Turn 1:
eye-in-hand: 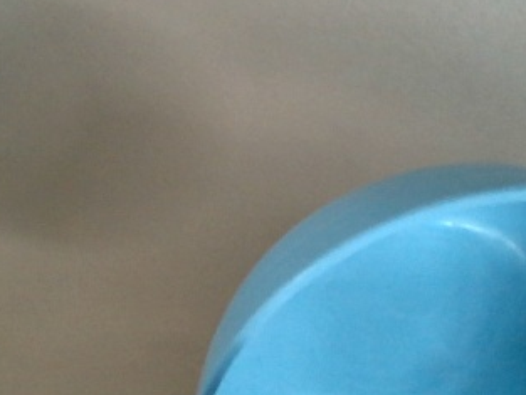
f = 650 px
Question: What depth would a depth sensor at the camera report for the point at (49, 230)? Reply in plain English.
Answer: Around 39.8 cm.

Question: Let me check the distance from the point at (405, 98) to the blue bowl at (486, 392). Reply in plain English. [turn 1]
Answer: They're about 23.7 cm apart.

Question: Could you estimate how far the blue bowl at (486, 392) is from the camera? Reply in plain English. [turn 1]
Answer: The depth is 20.0 cm.

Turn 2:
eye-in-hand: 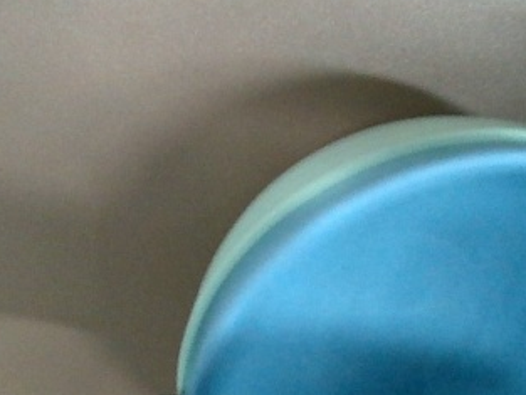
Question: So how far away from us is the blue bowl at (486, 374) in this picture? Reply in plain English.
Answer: Approximately 19.8 cm.

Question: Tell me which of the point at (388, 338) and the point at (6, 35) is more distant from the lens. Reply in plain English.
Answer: Looks like the point at (388, 338).

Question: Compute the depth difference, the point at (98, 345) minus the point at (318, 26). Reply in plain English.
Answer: Around 3.8 cm, I think.

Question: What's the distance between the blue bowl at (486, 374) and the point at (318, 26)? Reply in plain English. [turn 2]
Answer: Approximately 11.5 cm.

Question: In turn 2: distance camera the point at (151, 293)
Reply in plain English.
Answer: Its depth is about 20.4 cm.

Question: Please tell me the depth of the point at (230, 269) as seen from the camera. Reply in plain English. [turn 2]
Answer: About 14.2 cm from the camera.

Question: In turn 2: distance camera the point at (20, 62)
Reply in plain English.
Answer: Roughly 17.0 cm.

